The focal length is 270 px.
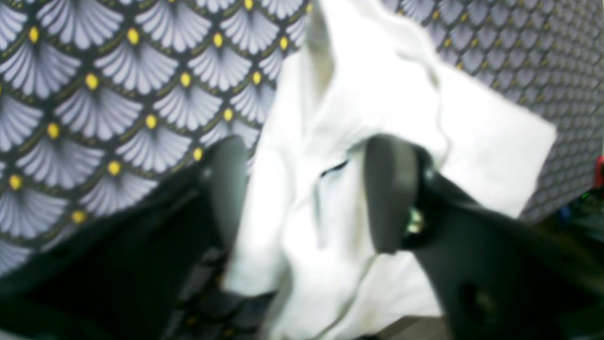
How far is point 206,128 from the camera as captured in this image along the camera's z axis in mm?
151

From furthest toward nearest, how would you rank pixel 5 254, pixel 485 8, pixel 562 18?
pixel 562 18 → pixel 485 8 → pixel 5 254

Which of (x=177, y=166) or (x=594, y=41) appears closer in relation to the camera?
(x=177, y=166)

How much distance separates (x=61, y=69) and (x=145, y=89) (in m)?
0.032

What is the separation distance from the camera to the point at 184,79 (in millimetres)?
142

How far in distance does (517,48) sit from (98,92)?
343 mm

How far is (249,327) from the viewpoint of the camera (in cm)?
18.2

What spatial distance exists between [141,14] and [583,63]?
1.548 feet

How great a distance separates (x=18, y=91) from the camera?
0.114 meters

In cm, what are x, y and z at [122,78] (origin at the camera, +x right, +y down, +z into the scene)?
(-8.5, -4.4, 13.0)

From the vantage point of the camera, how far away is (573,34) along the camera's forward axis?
11.87 inches

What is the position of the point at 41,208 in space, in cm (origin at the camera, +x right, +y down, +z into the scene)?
(-11.8, 1.8, 12.4)

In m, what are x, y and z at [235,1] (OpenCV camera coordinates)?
(-0.036, -0.091, 0.146)

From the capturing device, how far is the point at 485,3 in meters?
0.230

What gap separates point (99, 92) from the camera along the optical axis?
12.7 cm

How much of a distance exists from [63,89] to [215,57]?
0.226 ft

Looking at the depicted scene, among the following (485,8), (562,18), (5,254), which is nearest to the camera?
(5,254)

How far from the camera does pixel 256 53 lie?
0.156 meters

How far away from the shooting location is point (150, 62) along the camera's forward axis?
134 mm

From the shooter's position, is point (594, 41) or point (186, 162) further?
point (594, 41)

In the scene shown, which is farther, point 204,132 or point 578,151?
point 578,151

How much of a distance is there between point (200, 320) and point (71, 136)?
4.83 inches

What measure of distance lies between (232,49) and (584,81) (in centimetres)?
43.9
